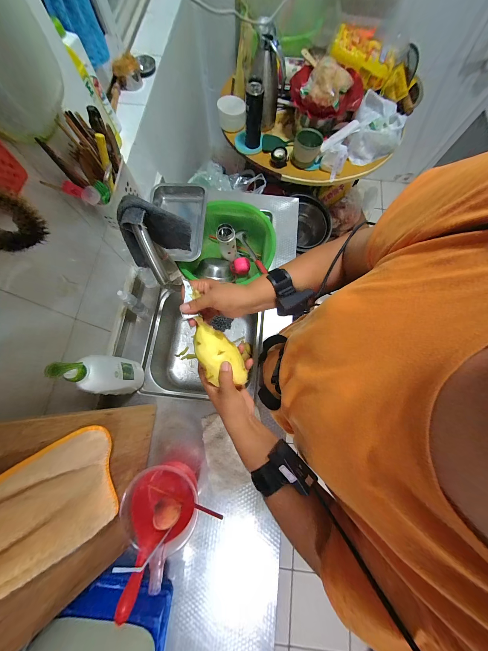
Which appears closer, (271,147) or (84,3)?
(84,3)

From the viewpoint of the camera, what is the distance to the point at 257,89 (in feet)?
2.27

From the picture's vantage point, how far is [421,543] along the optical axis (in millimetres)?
161

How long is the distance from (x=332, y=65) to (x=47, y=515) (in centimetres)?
130.0

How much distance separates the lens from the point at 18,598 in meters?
0.32

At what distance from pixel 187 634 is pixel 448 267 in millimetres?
891

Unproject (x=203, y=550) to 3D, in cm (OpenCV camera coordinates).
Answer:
(-10.4, 57.6, 54.7)

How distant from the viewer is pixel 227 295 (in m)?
0.37

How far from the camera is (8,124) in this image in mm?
310

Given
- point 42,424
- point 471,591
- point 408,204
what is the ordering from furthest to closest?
point 42,424 → point 408,204 → point 471,591

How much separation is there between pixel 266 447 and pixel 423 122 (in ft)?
5.95

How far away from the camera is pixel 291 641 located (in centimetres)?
109.8

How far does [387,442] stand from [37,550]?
0.48 metres

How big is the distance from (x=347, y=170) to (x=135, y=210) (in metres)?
0.92

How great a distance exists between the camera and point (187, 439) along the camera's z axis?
2.016ft

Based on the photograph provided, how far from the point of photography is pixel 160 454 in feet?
2.01

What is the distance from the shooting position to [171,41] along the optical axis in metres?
0.80

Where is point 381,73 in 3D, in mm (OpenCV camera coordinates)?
(479, -877, 746)

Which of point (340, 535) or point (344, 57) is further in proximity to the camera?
point (344, 57)

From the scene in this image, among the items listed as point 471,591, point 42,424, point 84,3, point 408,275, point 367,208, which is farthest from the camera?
point 367,208

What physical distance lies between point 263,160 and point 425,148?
1.18 m

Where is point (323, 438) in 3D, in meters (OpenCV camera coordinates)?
(0.094, 0.133, 0.253)

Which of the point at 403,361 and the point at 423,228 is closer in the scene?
the point at 403,361
